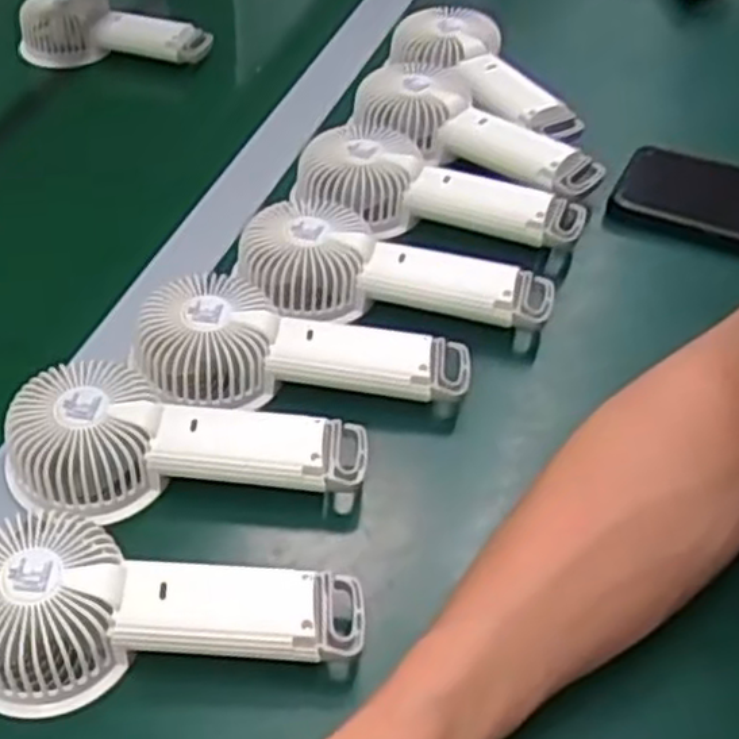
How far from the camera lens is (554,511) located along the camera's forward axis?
39.9cm

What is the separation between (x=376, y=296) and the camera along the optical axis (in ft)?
1.798

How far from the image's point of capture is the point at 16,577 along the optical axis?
36.7 cm

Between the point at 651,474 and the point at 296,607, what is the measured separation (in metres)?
0.153

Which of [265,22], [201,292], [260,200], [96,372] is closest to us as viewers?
[96,372]

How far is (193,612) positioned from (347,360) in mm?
171

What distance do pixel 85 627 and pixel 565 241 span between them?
373 millimetres

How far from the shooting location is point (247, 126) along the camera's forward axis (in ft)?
5.048

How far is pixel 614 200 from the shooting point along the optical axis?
641mm

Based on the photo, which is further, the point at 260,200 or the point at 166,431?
the point at 260,200

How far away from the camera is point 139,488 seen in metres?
0.444

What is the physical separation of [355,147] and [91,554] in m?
0.340

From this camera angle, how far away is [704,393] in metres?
0.414

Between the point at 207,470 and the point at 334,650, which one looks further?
the point at 207,470

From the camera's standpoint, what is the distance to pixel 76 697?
370 millimetres

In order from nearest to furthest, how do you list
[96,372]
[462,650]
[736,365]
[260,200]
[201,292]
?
[462,650] → [736,365] → [96,372] → [201,292] → [260,200]

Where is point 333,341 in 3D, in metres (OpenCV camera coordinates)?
(-0.022, -0.015, 0.499)

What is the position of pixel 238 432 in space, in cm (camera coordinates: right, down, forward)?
(-6.6, 3.2, 45.0)

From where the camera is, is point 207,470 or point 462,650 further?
point 207,470

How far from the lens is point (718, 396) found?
410 millimetres

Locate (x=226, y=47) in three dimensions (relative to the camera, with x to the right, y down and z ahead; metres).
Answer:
(-0.265, -0.580, 1.648)

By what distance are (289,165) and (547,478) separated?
355 mm

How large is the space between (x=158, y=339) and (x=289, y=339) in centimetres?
7.1
